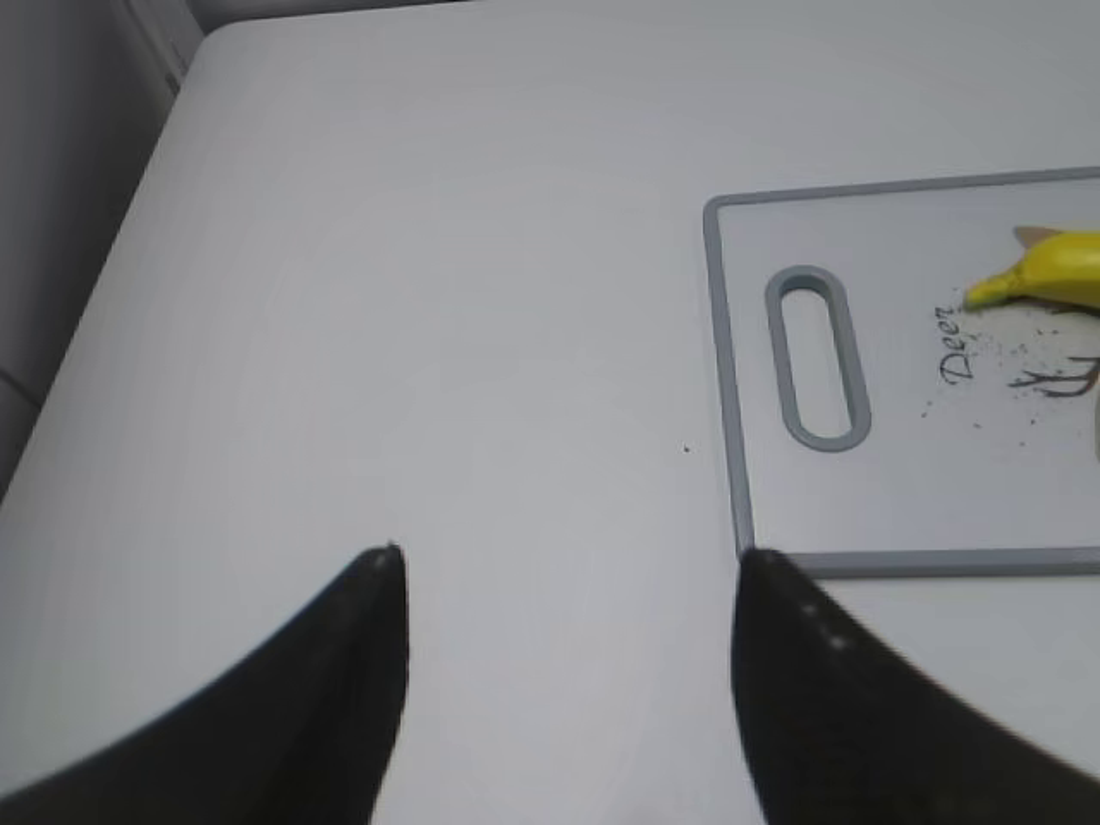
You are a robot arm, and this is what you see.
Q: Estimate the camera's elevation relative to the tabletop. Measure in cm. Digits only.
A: 36.7
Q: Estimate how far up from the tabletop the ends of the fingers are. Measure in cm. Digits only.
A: 24.9
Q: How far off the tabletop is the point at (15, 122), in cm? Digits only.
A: 6.9
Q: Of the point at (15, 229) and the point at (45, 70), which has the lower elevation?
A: point at (15, 229)
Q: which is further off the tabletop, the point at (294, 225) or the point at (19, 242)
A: point at (19, 242)
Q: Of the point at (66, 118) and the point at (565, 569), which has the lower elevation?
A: point at (565, 569)
